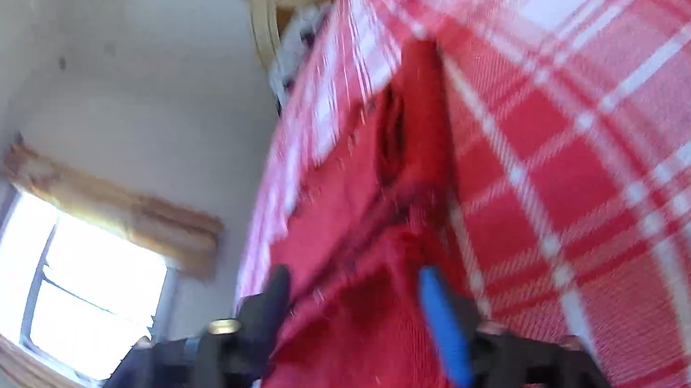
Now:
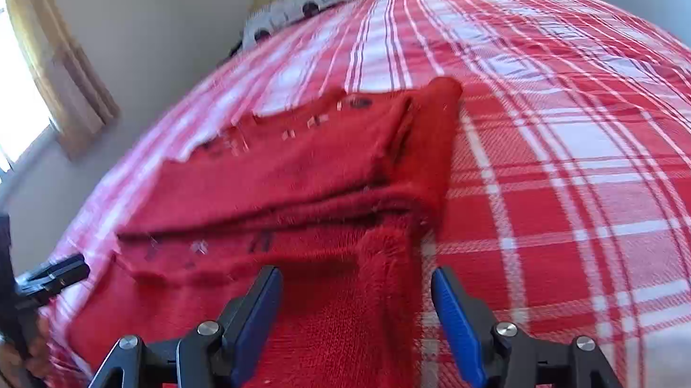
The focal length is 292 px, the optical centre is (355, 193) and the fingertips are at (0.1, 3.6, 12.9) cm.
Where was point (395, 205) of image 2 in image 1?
[405, 197]
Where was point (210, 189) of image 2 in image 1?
[304, 247]
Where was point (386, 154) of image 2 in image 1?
[383, 156]
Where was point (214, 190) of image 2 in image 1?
[307, 246]
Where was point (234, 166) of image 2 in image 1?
[314, 217]
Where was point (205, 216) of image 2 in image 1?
[308, 272]
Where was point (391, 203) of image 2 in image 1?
[402, 197]
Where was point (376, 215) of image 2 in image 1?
[405, 209]
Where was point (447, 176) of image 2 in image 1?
[450, 135]
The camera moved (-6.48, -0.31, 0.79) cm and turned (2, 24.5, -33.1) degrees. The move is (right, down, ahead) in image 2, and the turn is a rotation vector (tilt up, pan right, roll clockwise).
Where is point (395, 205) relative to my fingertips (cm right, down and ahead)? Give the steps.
Same point in image 1: (405, 197)
Lens distortion: small
With the camera's turn undone = (405, 197) rotated by (-2, -24.5, 33.1) degrees = (271, 198)
Parallax in x = 271 - 395 = -124 px
Pixels from centre = 271 - 355 = -84 px
Depth = (focal length × move right - pixels from centre × move ahead) / parallax = (292 × (-6.48) - (-84) × 0.79) / (-124) = (-1892.16 - (-66.36)) / (-124) = -1825.8 / (-124) = 14.7 cm
Right of the camera = (x - centre x) × depth / focal length = (395 - 355) × 14.7 / 292 = 2.0 cm
Down from the camera = (y - centre y) × depth / focal length = (205 - 193) × 14.7 / 292 = 0.6 cm
From the fingertips = (right, down, depth) - fingertips = (2.0, 0.6, 14.7) - (0.1, 3.6, 12.9) = (1.9, -3.0, 1.8) cm
Between the fingers? no
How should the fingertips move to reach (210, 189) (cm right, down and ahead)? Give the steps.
Same point in image 1: (304, 247)
Lens distortion: too large to triangulate
Depth by eye ≈ 26.6 cm
Right of the camera ≈ -14.5 cm
Down from the camera ≈ -0.4 cm
From the fingertips = (right, down, depth) - fingertips = (-14.5, -0.4, 26.6) - (0.1, 3.6, 12.9) = (-14.6, -4.0, 13.7) cm
Between the fingers? no
